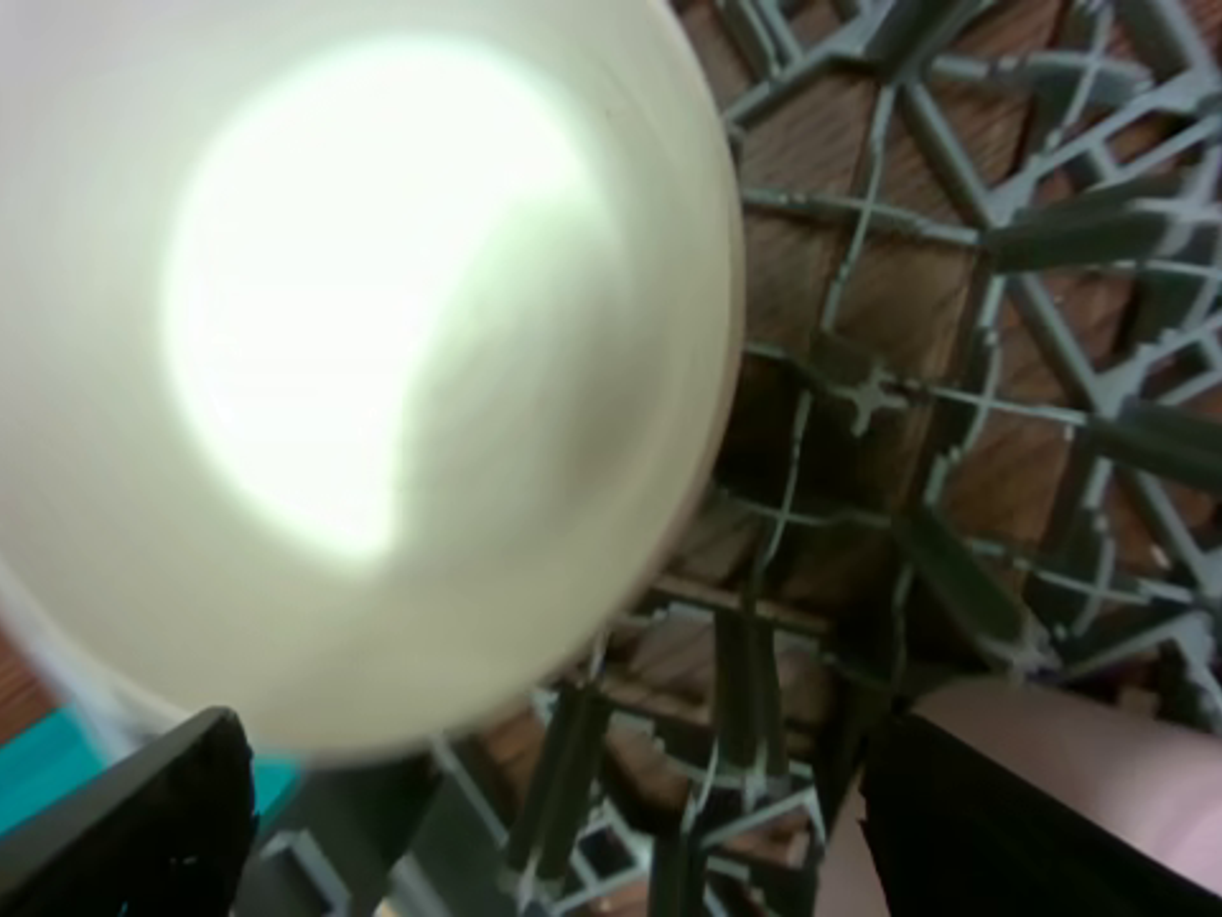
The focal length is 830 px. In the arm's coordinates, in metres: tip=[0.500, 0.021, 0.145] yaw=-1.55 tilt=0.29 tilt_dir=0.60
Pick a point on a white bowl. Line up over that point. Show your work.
White bowl: at (212, 495)
Spot straight below the gripper: (643, 487)
Error right in the picture: about -0.065 m
Error up in the picture: about 0.019 m
Picture right, in the arm's axes = (cos(yaw), sin(yaw)) = (cos(-1.55), sin(-1.55)) = (0.021, -1.000)
Picture up, in the arm's axes = (-sin(yaw), cos(yaw)) = (1.000, 0.021)
Move = error right * picture right + error up * picture up = -0.065 * (0.021, -1.000) + 0.019 * (1.000, 0.021) = (0.018, 0.065) m
Target = tip + move = (0.500, 0.021) + (0.018, 0.065) = (0.518, 0.086) m
Distance to move = sqrt(0.018^2 + 0.065^2) = 0.067 m
Lined up before moving (within 0.02 m)? 0.067 >= 0.02, so no
